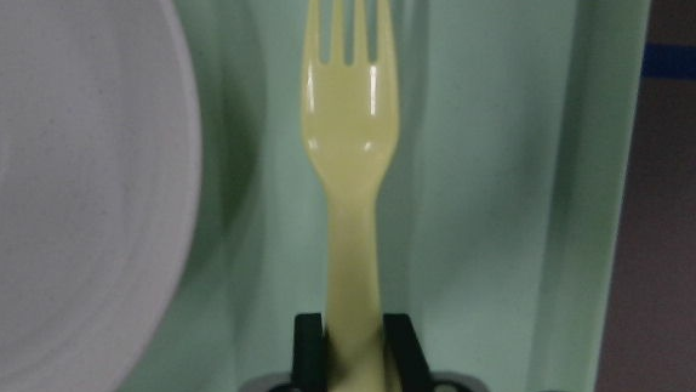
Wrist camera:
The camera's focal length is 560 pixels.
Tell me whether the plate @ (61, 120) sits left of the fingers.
Yes.
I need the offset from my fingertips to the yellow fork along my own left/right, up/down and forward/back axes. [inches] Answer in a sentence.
Your fingertips get to the yellow fork if you move the hand 0.0 inches left, 2.8 inches up and 0.3 inches forward.
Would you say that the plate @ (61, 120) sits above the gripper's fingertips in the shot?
Yes.
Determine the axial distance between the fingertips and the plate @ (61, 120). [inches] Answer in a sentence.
The along-axis distance from the fingertips to the plate @ (61, 120) works out to 0.7 inches.
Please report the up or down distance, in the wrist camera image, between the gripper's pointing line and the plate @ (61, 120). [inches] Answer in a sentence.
In the wrist camera image, the vertical offset of the plate @ (61, 120) from the gripper's pointing line is 2.5 inches up.
